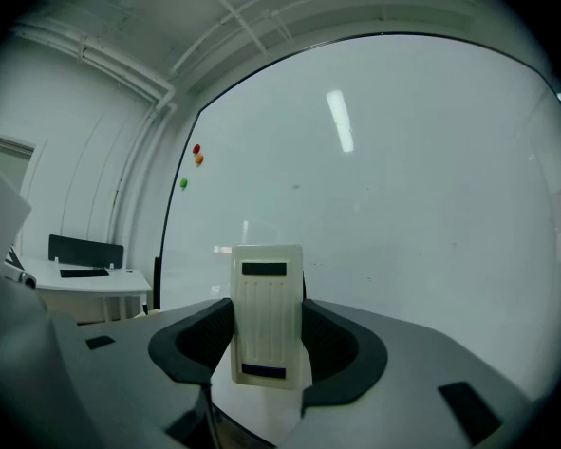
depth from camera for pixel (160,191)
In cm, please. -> It's 134.5 cm away.
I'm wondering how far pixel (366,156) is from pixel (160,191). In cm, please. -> About 194.2 cm, straight-line.
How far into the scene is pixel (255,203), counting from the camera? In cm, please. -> That's 20.3 cm.
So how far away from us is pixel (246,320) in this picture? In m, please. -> It's roughly 0.085 m from the lens.
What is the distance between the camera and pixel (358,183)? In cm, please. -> It's 14.2 cm away.
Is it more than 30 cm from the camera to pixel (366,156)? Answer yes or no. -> no
